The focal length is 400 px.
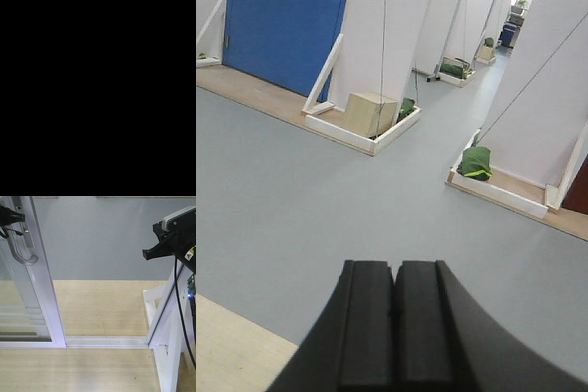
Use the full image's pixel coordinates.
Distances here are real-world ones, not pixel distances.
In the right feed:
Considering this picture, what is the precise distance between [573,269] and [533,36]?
1.438 metres

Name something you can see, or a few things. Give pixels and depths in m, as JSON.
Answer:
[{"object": "blue panel", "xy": [284, 36], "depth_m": 3.065}, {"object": "small wooden box", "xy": [371, 113], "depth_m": 2.592}]

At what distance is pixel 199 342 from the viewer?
1155 mm

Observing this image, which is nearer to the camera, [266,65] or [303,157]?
[303,157]

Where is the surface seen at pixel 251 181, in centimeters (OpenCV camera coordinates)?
(-68.6, -7.1, 197.5)

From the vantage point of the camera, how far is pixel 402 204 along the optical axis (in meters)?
2.159

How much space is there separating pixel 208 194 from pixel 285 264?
557mm

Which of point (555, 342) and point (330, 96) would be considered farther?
point (330, 96)

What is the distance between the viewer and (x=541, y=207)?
242.5 centimetres

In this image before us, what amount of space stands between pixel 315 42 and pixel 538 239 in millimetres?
2112

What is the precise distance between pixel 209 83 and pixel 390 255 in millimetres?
2102

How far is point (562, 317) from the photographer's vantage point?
171.8cm

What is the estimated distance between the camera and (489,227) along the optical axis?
2196 millimetres

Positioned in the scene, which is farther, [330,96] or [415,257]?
[330,96]

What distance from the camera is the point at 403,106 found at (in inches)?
126.15

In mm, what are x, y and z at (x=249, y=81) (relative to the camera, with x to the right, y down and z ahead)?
(-1130, -906, 3180)

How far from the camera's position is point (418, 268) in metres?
0.108

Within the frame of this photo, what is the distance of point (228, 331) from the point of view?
1.210 m
